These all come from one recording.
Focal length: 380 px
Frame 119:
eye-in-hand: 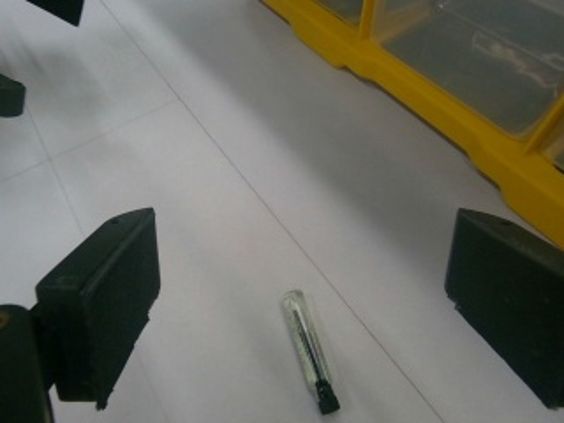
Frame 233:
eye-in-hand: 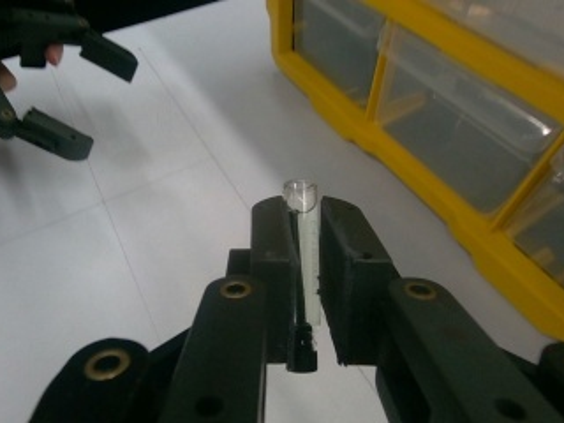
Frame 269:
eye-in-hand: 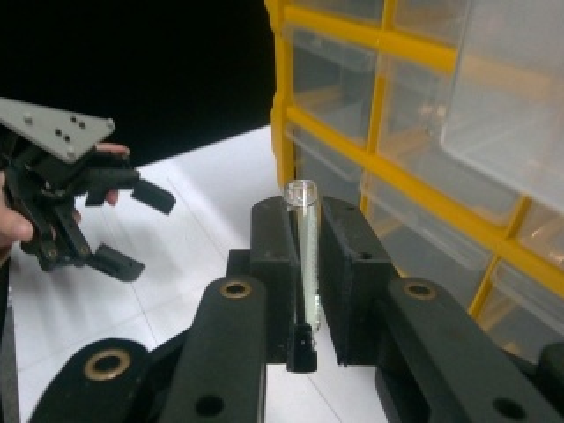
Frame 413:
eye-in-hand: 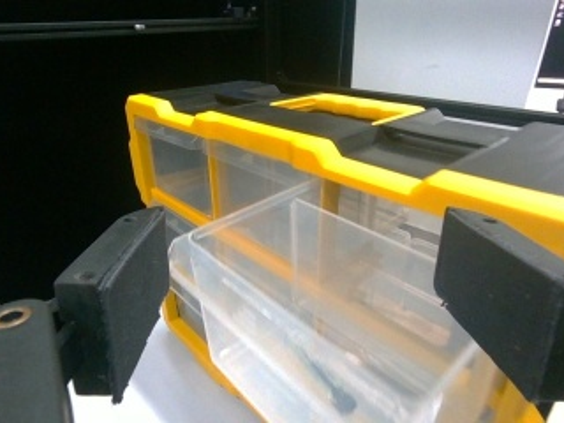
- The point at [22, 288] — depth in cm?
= 113.7
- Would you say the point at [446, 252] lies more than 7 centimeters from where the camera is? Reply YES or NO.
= YES
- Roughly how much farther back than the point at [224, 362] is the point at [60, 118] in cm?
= 83.1
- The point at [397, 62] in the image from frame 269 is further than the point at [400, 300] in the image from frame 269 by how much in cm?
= 18.8
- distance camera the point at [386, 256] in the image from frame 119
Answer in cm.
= 19.5
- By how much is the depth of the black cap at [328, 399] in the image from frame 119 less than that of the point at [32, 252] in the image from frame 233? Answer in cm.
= 10.6
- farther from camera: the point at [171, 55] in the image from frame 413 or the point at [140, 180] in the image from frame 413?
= point at [171, 55] in the image from frame 413
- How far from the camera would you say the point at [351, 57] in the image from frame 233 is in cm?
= 29.3
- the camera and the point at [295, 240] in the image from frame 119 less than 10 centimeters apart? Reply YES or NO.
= NO
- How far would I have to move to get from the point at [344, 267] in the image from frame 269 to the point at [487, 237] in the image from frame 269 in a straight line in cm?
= 20.1
